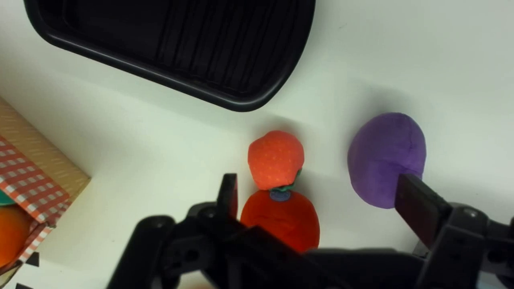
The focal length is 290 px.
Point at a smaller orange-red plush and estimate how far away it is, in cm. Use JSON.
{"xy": [276, 158], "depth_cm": 26.9}
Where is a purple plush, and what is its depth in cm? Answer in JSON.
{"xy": [384, 158], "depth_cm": 22.1}
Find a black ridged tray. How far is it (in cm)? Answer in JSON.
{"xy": [241, 52], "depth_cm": 28.8}
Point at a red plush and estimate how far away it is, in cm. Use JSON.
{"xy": [286, 218], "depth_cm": 25.9}
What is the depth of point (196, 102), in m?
0.306
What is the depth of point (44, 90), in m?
0.313
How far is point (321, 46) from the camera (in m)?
0.284
